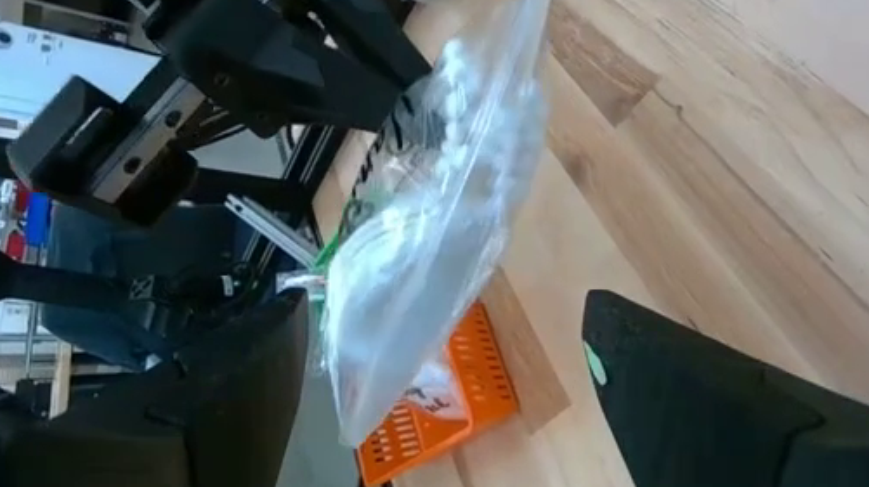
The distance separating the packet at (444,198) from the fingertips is 23 mm.
